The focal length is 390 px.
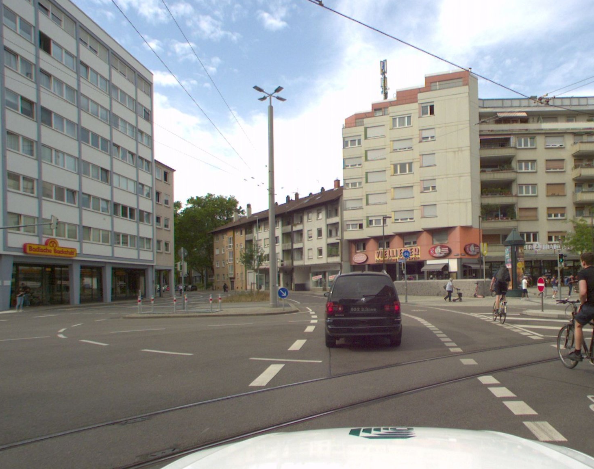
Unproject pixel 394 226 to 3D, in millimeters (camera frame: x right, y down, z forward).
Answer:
(11660, -1033, 45144)

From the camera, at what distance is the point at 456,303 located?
81.1 feet

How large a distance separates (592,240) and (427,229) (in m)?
16.8

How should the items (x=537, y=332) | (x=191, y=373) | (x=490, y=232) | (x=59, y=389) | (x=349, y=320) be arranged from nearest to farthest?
(x=59, y=389), (x=191, y=373), (x=349, y=320), (x=537, y=332), (x=490, y=232)

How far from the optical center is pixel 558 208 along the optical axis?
4083 centimetres

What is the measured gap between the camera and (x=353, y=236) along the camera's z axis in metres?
52.2

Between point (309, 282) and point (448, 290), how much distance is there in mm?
39424

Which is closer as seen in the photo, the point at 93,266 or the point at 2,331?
the point at 2,331

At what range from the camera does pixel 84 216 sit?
38463mm

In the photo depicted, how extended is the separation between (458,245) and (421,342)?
33781 mm

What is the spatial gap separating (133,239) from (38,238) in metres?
11.7

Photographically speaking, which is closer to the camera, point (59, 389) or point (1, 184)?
point (59, 389)

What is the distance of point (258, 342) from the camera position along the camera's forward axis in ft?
32.6

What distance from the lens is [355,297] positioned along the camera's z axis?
806 cm

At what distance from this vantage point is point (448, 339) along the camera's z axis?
9.05 meters

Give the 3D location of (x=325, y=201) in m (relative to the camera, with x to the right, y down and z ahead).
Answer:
(4.60, -4.62, 57.94)

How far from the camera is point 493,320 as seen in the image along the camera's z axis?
40.8 feet

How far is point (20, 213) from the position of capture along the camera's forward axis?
32.7 meters

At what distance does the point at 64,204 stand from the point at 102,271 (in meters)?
14.1

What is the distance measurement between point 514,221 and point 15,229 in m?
44.2

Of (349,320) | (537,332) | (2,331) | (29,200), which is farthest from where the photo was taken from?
(29,200)

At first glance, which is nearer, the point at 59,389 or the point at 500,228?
the point at 59,389

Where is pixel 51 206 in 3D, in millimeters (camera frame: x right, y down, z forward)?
(-18195, -1888, 35201)
